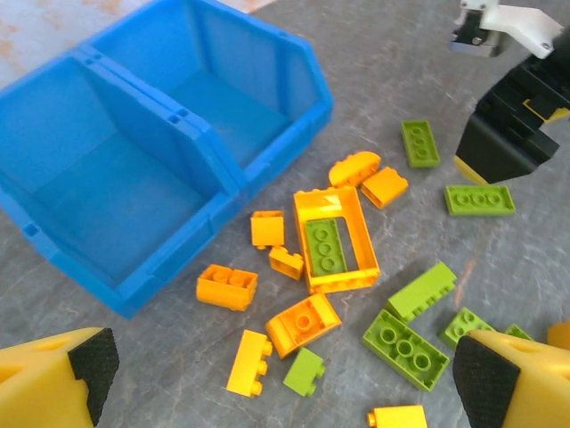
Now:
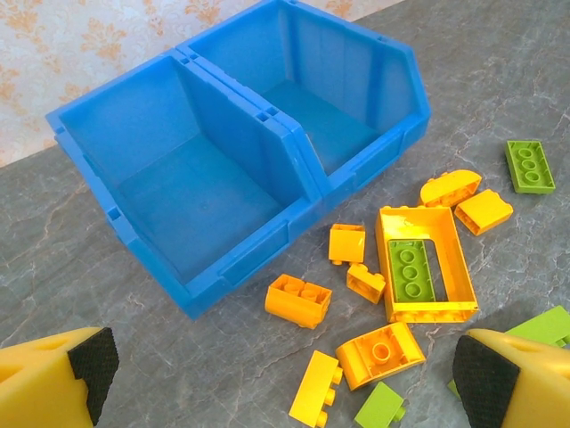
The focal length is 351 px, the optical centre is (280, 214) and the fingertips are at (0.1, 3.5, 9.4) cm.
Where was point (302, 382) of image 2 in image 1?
[236, 360]
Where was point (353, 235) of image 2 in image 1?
[271, 221]
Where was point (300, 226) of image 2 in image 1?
[223, 217]
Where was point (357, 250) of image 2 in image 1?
[277, 234]
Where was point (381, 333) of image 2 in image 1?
[303, 305]
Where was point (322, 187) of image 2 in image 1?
[239, 181]
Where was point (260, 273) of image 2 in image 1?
[190, 266]
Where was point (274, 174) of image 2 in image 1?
[193, 170]
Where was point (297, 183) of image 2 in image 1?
[214, 179]
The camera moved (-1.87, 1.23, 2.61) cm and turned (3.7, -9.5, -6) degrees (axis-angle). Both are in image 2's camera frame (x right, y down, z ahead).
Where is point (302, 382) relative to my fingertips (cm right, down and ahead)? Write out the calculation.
Match in image 1: (236, 360)
Lens distortion: small
With the camera's turn undone = (236, 360) rotated by (-3.7, 9.5, 6) degrees = (277, 383)
Disparity in x = 277 - 302 = -25 px
Pixels from centre = 277 - 280 = -3 px
Depth = (focal length × move right - pixels from centre × move ahead) / disparity = (351 × (-1.87) - (-3) × 2.61) / (-25) = (-656.37 - (-7.83)) / (-25) = -648.54 / (-25) = 25.9 cm
Right of the camera = (x - centre x) × depth / focal length = (302 - 280) × 25.9 / 351 = 1.6 cm
Down from the camera = (y - centre y) × depth / focal length = (382 - 214) × 25.9 / 351 = 12.4 cm
From the fingertips = (right, down, depth) - fingertips = (1.6, 12.4, 25.9) - (0.1, 3.5, 9.4) = (1.5, 8.9, 16.5) cm
Between the fingers? no
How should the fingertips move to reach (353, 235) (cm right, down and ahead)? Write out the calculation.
Match in image 1: (271, 221)
Lens distortion: small
With the camera's turn undone = (271, 221) rotated by (-3.7, 9.5, 6) degrees = (328, 246)
Disparity in x = 328 - 353 = -25 px
Pixels from centre = 328 - 280 = 48 px
Depth = (focal length × move right - pixels from centre × move ahead) / disparity = (351 × (-1.87) - 48 × 2.61) / (-25) = (-656.37 - 125.28) / (-25) = -781.65 / (-25) = 31.3 cm
Right of the camera = (x - centre x) × depth / focal length = (353 - 280) × 31.3 / 351 = 6.5 cm
Down from the camera = (y - centre y) × depth / focal length = (235 - 214) × 31.3 / 351 = 1.9 cm
From the fingertips = (right, down, depth) - fingertips = (6.5, 1.9, 31.3) - (0.1, 3.5, 9.4) = (6.4, -1.6, 21.9) cm
Between the fingers? no
